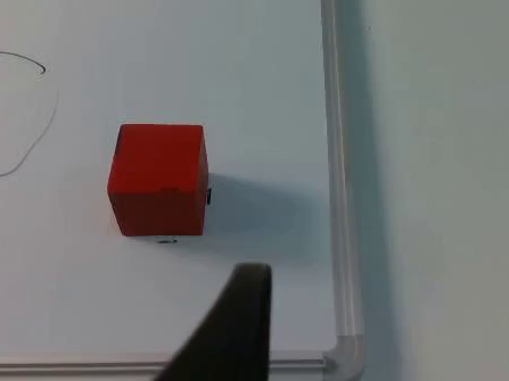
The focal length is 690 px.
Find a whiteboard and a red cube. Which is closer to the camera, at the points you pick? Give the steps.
Whiteboard: at (144, 34), depth: about 54.6 cm
Red cube: at (158, 175), depth: about 39.1 cm
Comparison: 39.1 < 54.6
Answer: red cube
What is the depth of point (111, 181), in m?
0.390
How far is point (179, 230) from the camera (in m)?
0.419
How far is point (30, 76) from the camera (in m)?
0.514
